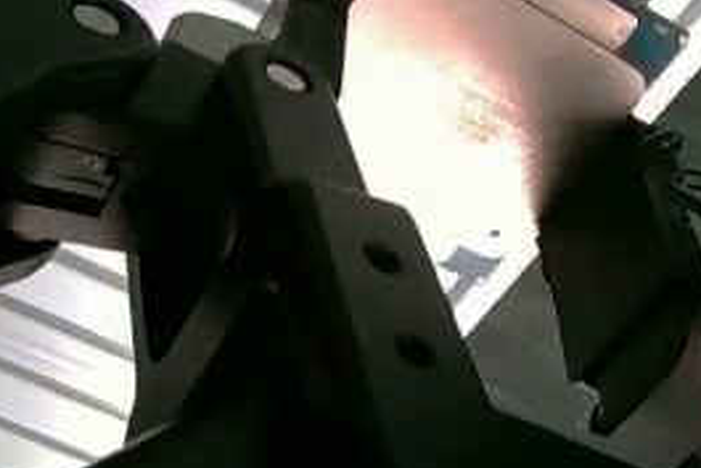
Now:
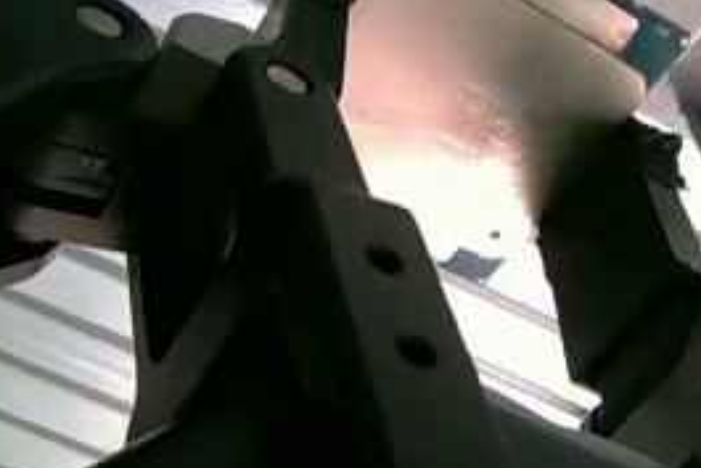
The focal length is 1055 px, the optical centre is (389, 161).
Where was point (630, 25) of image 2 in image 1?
moved
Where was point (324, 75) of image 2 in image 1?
on the gripper
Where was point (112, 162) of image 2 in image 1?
on the gripper
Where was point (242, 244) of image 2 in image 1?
on the gripper
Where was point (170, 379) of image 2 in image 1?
on the gripper
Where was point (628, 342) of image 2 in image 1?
on the gripper
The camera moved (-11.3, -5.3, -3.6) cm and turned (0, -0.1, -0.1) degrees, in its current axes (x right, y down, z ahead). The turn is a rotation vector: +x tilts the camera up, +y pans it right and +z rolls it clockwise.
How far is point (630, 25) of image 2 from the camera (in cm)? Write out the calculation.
Same point in image 1: it moved, so can't triangulate
Depth ≈ 14.1 cm
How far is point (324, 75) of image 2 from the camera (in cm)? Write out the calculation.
Same point in image 1: it moves with the camera, so can't triangulate
Depth ≈ 11.7 cm
